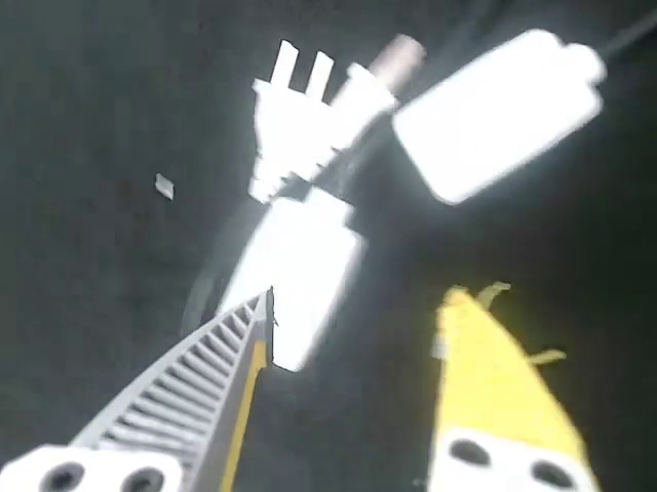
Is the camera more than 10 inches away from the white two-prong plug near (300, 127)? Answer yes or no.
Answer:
no
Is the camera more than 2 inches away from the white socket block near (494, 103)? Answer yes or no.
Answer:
yes
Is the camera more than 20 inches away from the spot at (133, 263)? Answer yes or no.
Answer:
no
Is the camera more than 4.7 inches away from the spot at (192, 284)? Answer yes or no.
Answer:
yes
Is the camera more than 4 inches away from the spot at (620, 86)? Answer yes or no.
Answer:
yes
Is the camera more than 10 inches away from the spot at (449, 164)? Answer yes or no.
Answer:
no
